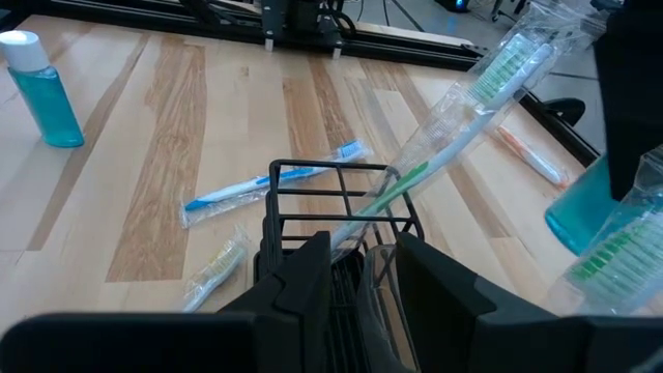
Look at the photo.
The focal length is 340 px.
How far does the blue-liquid bottle @ (33, 73) sit to either side of the jaws?
1. left 22.9 cm
2. right 22.9 cm
=> 1. left 22.9 cm
How far forward along the approach axis does the toothbrush @ (353, 150) sit relative to the gripper's fingertips?
1. 35.2 cm
2. 24.5 cm
3. 50.6 cm
4. 17.0 cm
=> 2. 24.5 cm
How far does the hand need to go straight ahead to be even with the blue-liquid bottle @ (33, 73)?
1. 34.0 cm
2. 16.2 cm
=> 2. 16.2 cm
is it lined up with the toothbrush @ (353, 150) within 2 cm or not
1. No
2. Yes
=> 1. No
